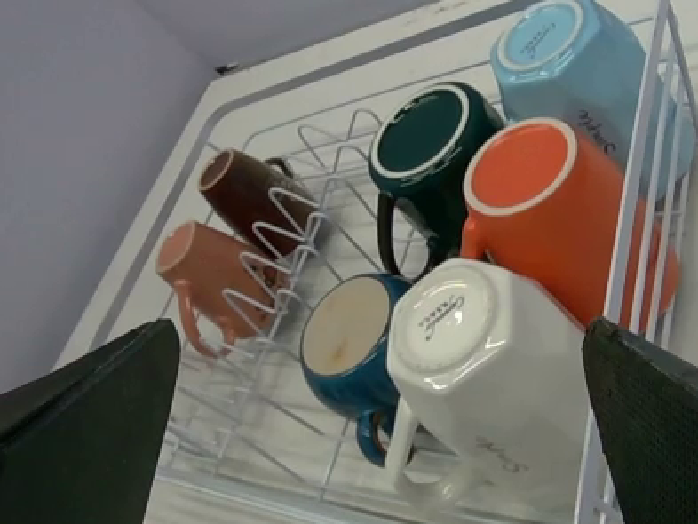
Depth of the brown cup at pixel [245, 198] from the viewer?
The camera is 21.5 in from the brown cup at pixel [245, 198].
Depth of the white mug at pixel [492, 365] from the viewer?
The camera is 10.0 in from the white mug at pixel [492, 365].
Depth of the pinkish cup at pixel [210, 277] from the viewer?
The camera is 20.5 in from the pinkish cup at pixel [210, 277].
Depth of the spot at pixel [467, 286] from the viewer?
The camera is 10.9 in from the spot at pixel [467, 286].
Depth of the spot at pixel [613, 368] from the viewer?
The camera is 5.2 in from the spot at pixel [613, 368].
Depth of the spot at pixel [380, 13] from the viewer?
The camera is 31.7 in from the spot at pixel [380, 13].
